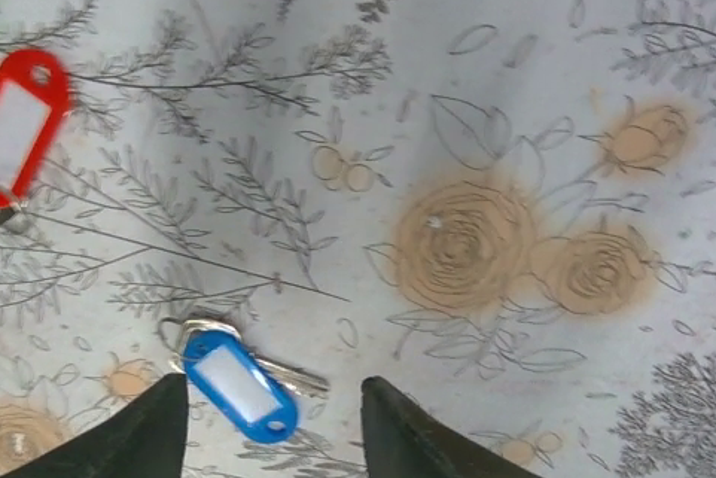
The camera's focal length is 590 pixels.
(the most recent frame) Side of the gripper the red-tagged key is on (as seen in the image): left
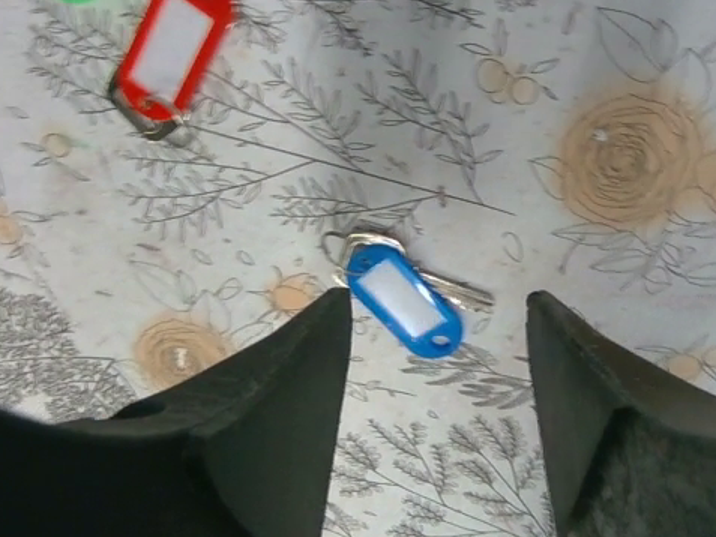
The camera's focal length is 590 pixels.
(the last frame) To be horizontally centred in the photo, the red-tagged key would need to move right.
